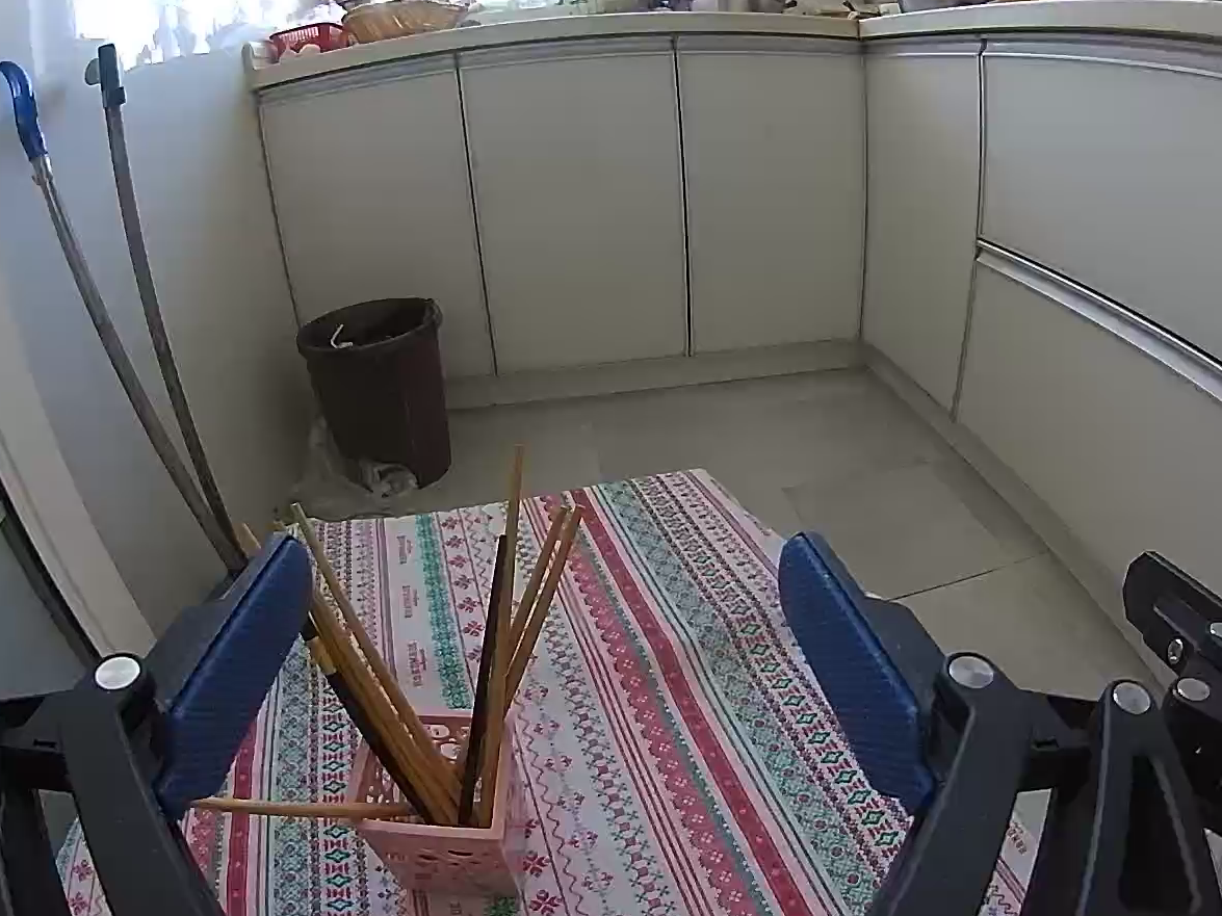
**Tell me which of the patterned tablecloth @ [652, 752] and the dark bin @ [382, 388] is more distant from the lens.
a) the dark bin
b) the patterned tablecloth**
a) the dark bin

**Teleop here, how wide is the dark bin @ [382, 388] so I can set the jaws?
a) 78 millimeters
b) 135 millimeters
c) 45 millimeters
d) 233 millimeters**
d) 233 millimeters

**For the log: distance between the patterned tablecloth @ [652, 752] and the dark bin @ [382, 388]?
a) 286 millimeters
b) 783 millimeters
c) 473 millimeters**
b) 783 millimeters

